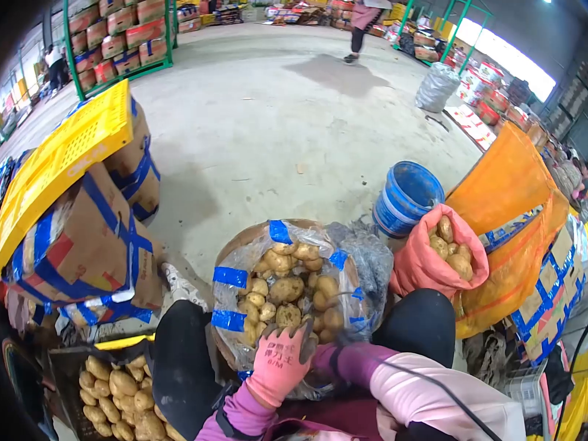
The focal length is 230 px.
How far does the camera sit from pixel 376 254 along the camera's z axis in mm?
754

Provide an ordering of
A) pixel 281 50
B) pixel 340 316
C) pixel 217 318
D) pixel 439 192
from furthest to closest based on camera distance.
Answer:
pixel 281 50 → pixel 439 192 → pixel 340 316 → pixel 217 318

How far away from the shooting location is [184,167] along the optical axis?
1105 millimetres

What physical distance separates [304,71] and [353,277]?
1.993 meters

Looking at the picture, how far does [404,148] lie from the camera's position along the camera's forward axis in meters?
1.369

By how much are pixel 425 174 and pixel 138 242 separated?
3.818 feet

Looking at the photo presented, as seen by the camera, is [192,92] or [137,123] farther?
[192,92]

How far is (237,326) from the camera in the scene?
48.9 cm

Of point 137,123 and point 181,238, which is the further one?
point 181,238

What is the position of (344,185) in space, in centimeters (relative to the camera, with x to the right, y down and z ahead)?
(25.2, -17.6, 110.8)

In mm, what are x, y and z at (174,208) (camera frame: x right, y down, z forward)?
(-546, -57, 927)

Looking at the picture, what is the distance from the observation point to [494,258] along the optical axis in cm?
53.6

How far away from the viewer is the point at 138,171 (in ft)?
2.179

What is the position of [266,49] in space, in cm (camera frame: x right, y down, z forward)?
(-35.7, -191.3, 199.0)

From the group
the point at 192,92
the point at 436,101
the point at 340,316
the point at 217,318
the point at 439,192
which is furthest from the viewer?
the point at 436,101

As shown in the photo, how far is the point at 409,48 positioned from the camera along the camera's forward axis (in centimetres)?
303.3

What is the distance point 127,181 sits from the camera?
0.617m

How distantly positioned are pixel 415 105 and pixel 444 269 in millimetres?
1983

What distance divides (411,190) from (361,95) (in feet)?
4.192

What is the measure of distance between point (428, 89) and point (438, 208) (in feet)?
5.755

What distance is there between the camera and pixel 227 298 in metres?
0.512

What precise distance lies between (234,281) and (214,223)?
0.425 meters

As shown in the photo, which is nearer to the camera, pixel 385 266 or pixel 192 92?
pixel 385 266
